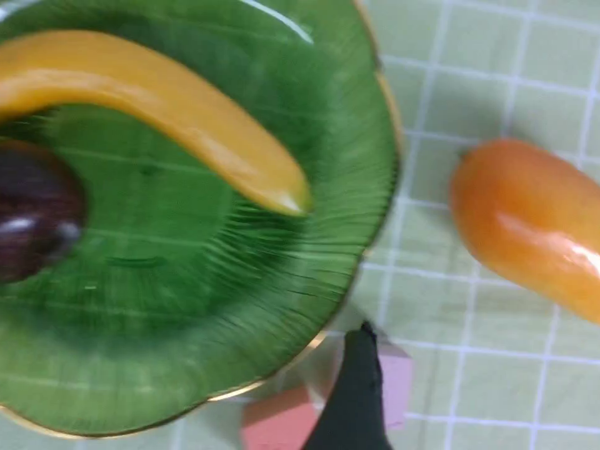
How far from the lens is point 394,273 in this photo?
31.5 cm

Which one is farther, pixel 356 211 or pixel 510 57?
pixel 510 57

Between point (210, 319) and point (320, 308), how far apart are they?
61 mm

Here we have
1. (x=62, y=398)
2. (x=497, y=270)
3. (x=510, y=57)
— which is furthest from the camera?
(x=510, y=57)

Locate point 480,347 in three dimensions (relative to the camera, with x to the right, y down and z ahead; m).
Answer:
(0.101, 0.069, 0.316)

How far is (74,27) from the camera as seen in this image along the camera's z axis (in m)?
0.290

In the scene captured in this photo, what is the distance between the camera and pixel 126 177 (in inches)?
12.04

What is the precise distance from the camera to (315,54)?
0.299 metres

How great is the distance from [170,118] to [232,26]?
0.068 metres

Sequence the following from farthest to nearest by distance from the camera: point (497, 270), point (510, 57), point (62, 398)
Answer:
point (510, 57)
point (497, 270)
point (62, 398)

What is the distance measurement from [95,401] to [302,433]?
0.100 metres

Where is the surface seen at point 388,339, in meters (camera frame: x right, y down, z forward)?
(0.049, 0.063, 0.312)

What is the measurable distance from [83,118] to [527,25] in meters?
0.255

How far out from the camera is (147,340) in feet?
0.968

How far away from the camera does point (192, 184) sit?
0.308 metres

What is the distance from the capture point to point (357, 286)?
31.3cm

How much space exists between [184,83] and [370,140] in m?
0.095

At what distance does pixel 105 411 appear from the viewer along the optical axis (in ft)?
0.876

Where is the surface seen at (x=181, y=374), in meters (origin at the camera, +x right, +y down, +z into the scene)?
(-0.059, 0.074, 0.281)

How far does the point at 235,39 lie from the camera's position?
1.009 ft

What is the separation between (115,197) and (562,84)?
260 mm

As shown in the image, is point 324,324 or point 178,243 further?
point 178,243
